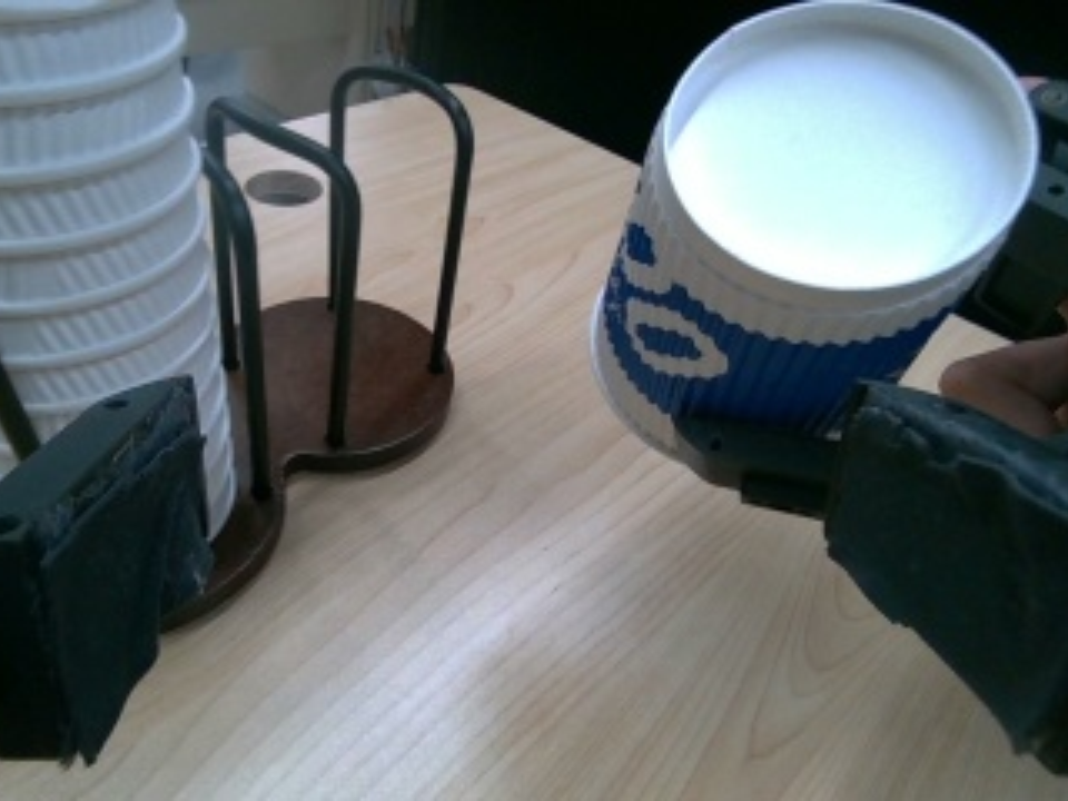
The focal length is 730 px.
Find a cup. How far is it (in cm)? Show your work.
Location: (842, 155)
Edge pixels: (648, 158), (949, 308)
Size in pixels = √((949 − 648)² + (308 − 158)²) = 336 px
Actual size ≈ 6.0 cm
Distance = focal length × actual size ÷ size in pixels = 730 × 6.0 ÷ 336 = 13.0 cm
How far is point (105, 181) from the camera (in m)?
0.151
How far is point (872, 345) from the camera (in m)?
0.136
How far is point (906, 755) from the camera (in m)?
0.232
